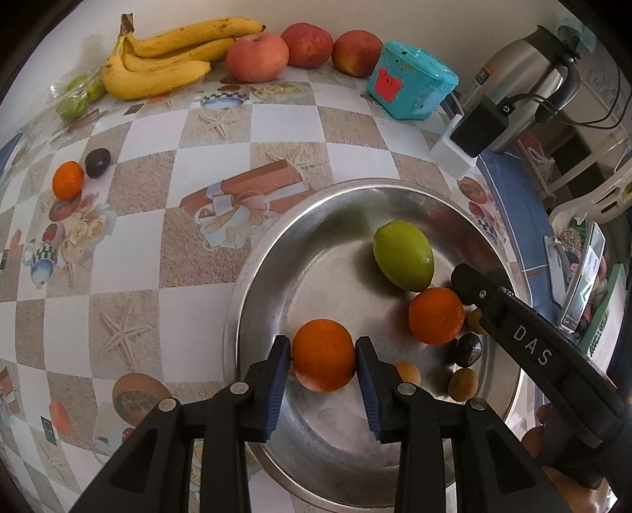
Figure out the depth difference between the checked tablecloth located at column 157, row 221 and the closer steel bowl located at column 252, row 277
(A) 0.8 inches
(B) 1.2 inches
Answer: B
Any idea how far the checked tablecloth located at column 157, row 221 is from the steel bowl located at column 252, row 277?
(A) 3.9 inches
(B) 6.5 inches
Answer: A
Depth of the point at column 300, row 173 from the viewer?
(A) 13.6 inches
(B) 7.5 inches
Answer: B
How far back from the lens is the point at column 470, row 213?
(A) 12.5 inches
(B) 8.8 inches
Answer: B
What is the distance between the camera and the point at column 279, row 100?
(A) 8.7 inches
(B) 16.7 inches
Answer: A
Please tell me the depth of the point at column 228, row 382 as seen from the camera.
(A) 5.6 inches
(B) 7.8 inches
(C) 4.0 inches
Answer: C
